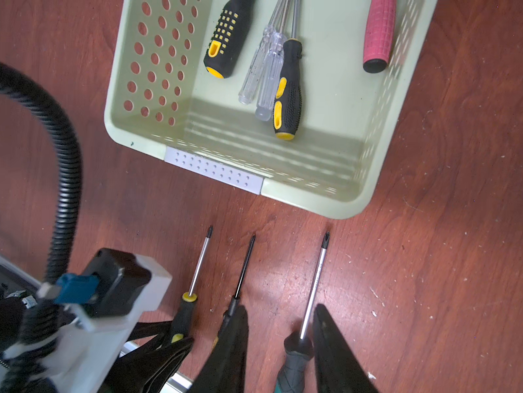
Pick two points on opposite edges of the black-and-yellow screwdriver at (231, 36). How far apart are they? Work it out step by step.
True span: about 3.0 cm
Opposite edges: (214, 30), (244, 42)
Apparent span = sqrt((244 - 214)^2 + (42 - 30)^2) = 32 px
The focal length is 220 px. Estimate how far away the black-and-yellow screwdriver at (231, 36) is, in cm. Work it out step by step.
Depth = focal length * true span / apparent span = 220 * 3.0 / 32 = 20.6 cm
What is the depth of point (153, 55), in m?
0.198
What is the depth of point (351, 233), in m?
0.207
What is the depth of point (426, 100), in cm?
18.8
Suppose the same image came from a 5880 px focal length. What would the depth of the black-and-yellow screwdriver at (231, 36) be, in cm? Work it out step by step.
Depth = focal length * true span / apparent span = 5880 * 3.0 / 32 = 551.2 cm
